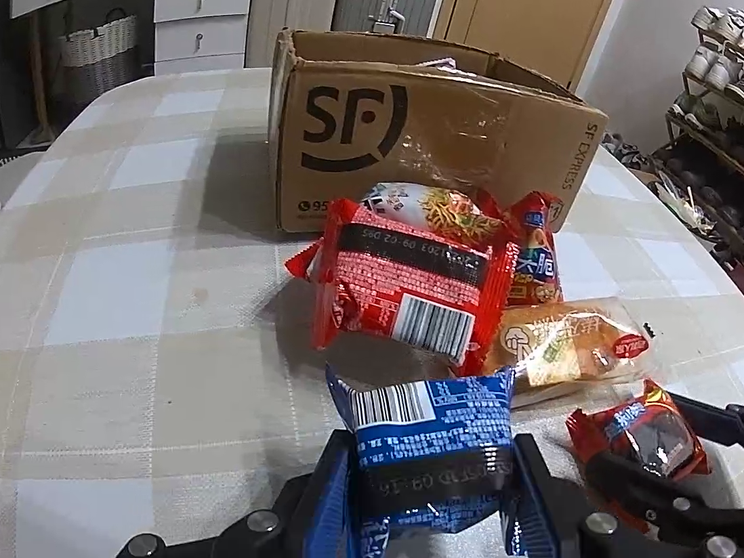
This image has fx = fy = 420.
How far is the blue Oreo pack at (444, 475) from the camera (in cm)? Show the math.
Physical size ~ 3.5 cm
Opposite edges: (356, 475), (511, 475)
Size in pixels = 511 - 356 = 155 px
Distance from the camera = focal length * physical size / size in pixels = 420 * 3.5 / 155 = 9.5 cm
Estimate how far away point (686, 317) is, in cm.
29.6
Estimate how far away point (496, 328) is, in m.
0.164
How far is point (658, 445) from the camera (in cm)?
14.4
